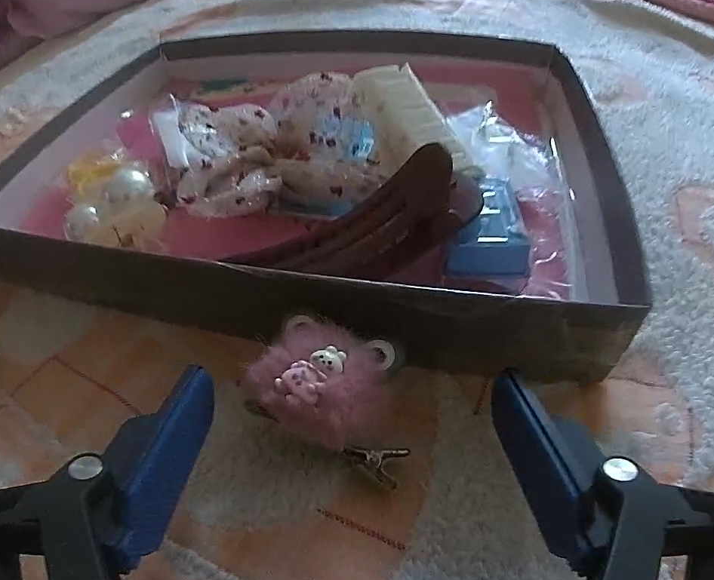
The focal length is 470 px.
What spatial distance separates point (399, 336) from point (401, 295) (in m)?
0.02

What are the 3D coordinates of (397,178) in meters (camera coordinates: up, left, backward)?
(0.038, -0.014, -0.157)

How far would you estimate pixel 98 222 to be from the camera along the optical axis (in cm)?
16.5

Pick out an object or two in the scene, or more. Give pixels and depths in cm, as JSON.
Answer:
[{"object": "fuzzy pink bear clip", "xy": [319, 380], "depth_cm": 11.1}, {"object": "spotted scrunchie", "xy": [251, 154], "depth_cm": 18.7}, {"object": "cream comb", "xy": [410, 108], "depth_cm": 18.6}]

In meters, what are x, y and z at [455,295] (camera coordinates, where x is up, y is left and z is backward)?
(-0.002, -0.026, -0.119)

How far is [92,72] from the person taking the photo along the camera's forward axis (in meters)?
0.42

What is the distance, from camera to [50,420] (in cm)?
13.5

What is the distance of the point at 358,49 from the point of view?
0.29 meters

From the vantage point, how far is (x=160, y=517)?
7.5 cm

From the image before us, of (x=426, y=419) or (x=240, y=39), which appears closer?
(x=426, y=419)

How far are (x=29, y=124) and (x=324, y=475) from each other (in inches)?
17.07

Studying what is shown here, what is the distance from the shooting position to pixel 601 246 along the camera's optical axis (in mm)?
156

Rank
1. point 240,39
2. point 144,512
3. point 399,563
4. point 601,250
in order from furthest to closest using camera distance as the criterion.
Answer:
point 240,39 → point 601,250 → point 399,563 → point 144,512

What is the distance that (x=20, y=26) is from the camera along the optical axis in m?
0.53

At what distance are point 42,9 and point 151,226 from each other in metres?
0.71

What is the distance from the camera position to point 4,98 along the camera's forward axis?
410mm

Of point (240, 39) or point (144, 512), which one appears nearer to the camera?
point (144, 512)

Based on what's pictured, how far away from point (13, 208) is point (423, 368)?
0.777 feet
